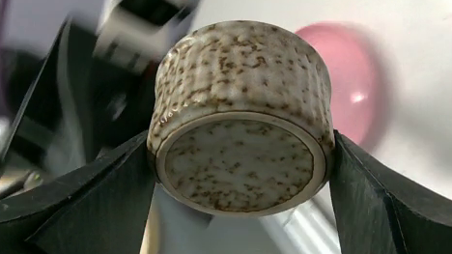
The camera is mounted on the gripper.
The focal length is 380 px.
Prompt: When the cup is moved to the pink plate at pixel (350,91), does it go right or left in the photo?
A. left
B. right
Response: B

Prompt: Do you think the cup is too wide for the gripper fingers if they open to 10 cm?
A. No
B. Yes
Response: A

Prompt: Depth from the camera, the cup as reference: is the pink plate at pixel (350,91) farther or closer?
A. farther
B. closer
Response: A

